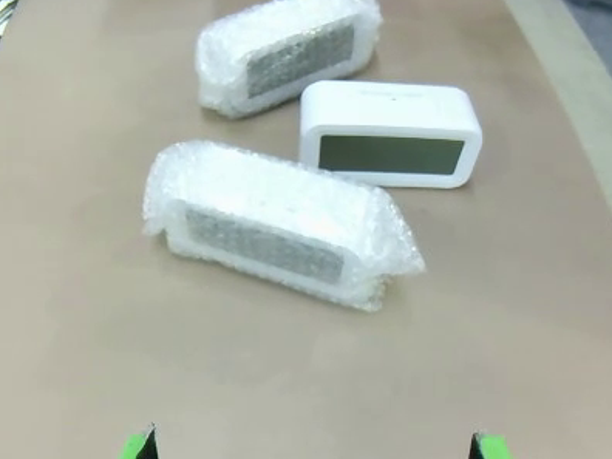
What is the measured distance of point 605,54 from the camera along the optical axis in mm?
2049

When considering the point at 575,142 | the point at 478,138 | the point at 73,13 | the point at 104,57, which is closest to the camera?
the point at 478,138

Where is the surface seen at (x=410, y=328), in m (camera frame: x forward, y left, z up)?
(0.383, -0.073, -0.068)

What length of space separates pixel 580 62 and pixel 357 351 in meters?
2.064

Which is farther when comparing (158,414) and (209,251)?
(209,251)

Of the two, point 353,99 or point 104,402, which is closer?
point 104,402

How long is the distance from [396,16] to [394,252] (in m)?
0.359

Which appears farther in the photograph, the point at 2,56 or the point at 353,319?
the point at 2,56

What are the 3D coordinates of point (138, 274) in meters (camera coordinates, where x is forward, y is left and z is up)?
(0.397, 0.123, -0.032)

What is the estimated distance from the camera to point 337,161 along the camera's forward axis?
1.397 feet

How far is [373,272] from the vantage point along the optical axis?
341 millimetres

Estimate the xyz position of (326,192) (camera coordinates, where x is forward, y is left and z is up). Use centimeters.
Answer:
(34.7, -1.3, 2.3)

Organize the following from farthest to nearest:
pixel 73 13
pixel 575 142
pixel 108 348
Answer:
pixel 73 13, pixel 575 142, pixel 108 348

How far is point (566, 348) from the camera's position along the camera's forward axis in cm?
37.8

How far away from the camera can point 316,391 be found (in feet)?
1.162

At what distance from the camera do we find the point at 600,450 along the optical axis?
13.17 inches

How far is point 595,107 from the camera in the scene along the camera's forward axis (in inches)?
72.14

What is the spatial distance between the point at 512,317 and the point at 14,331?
0.367m

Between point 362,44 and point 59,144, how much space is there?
288 millimetres

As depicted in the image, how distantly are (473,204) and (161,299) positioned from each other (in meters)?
0.257

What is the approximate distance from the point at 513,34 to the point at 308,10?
0.269m

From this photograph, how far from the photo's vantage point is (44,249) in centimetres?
40.6

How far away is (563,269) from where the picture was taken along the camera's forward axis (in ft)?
1.365
